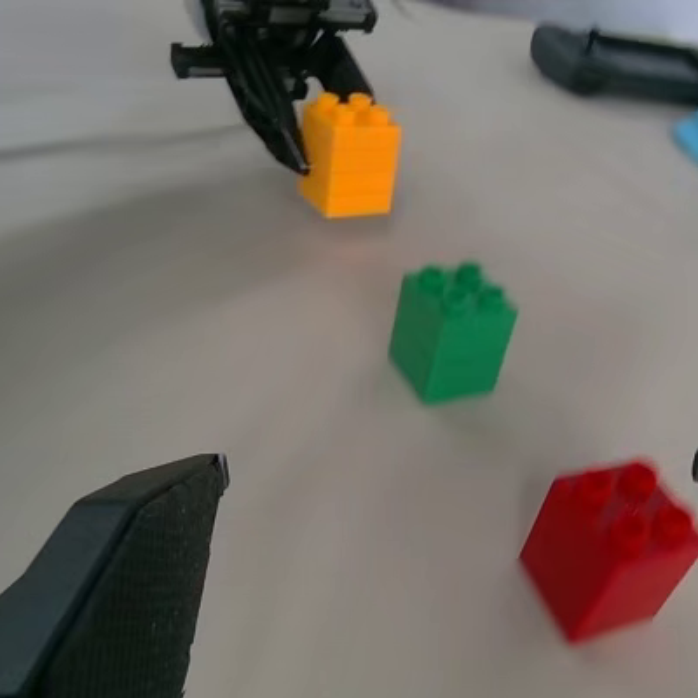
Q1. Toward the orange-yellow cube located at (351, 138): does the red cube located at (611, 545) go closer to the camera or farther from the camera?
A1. farther

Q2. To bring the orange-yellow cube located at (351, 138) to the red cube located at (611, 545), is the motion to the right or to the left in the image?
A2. right

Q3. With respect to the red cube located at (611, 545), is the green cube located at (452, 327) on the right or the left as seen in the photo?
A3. left

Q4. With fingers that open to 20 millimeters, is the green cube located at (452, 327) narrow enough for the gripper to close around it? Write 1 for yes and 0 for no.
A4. 0

